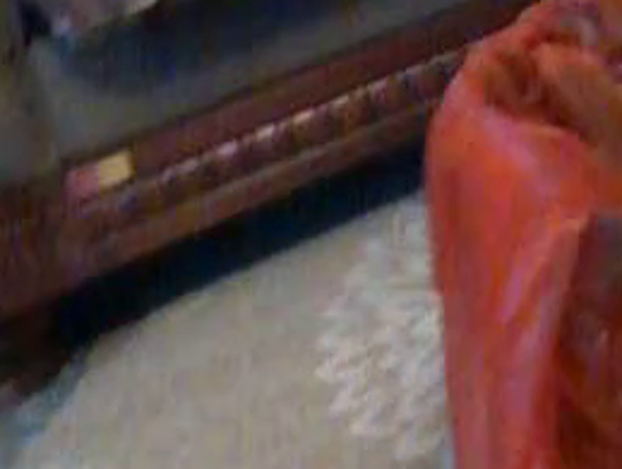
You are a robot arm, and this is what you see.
Check which of the spot at (546, 450) and the spot at (114, 51) is farther from the camera. Answer in JSON.
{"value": "spot at (114, 51)"}
Let me know the depth of the spot at (75, 417). [centimeters] Roughly is fine. Answer in JSON.
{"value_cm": 82}
How far from the camera would you say the spot at (152, 210) is (centimeters)? Roughly is fine. Answer in JSON.
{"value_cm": 82}
In this picture, how far from the camera is the spot at (222, 82) (centimeters)? Roughly is fine. Answer in JSON.
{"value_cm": 81}
